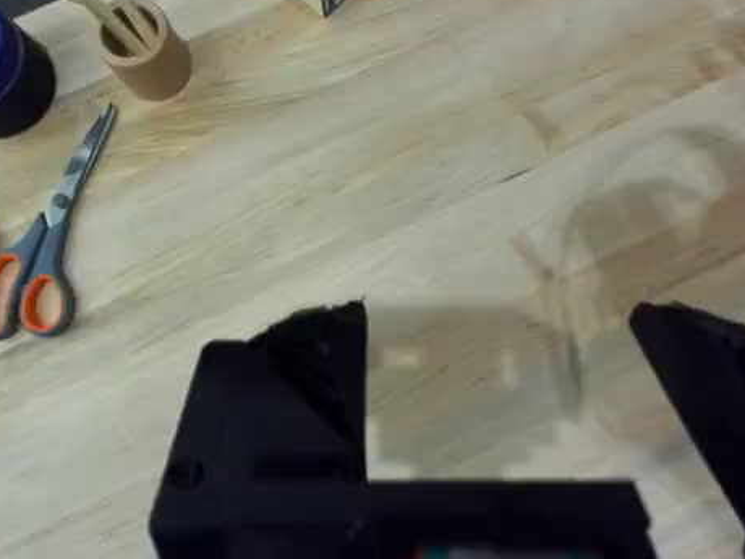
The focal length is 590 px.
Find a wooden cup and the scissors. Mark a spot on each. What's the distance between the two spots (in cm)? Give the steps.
Wooden cup: at (153, 72), depth ≈ 46.3 cm
Scissors: at (23, 274), depth ≈ 46.6 cm
Offset in the image plane ≈ 18.9 cm
Depth offset = 46.6 - 46.3 = 0.3 cm
Straight-line distance = √(offset in the image plane² + depth offset²) = √(18.9² + 0.3²) = 18.9 cm
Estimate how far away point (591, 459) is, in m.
0.44
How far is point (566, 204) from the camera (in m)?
0.48
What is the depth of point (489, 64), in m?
0.50
